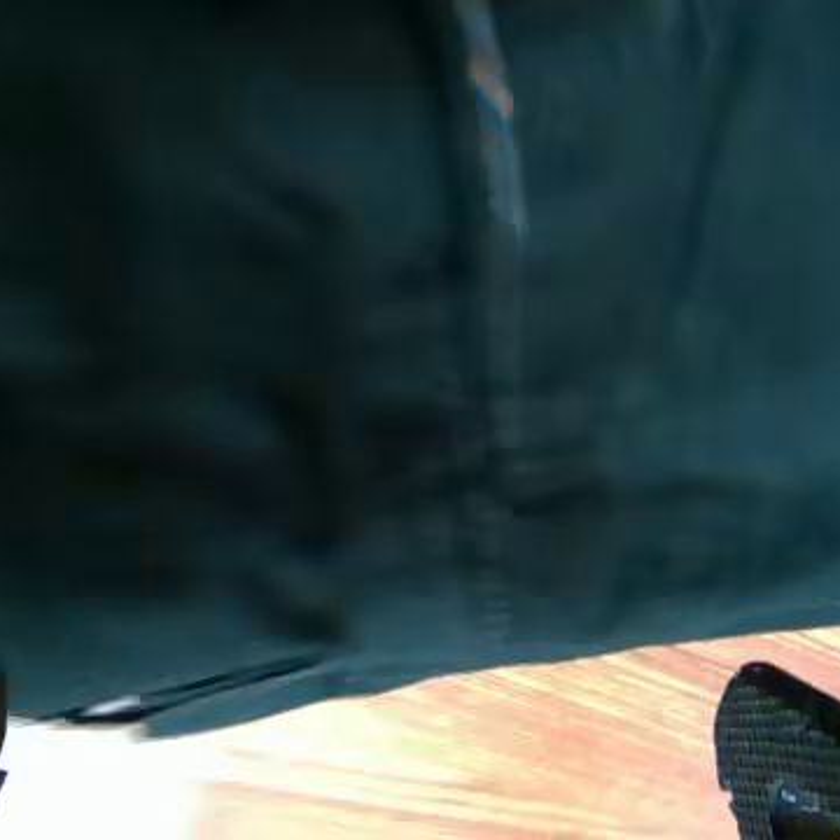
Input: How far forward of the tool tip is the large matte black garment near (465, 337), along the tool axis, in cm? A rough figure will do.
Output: 8cm
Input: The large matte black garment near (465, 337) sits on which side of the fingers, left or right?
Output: right
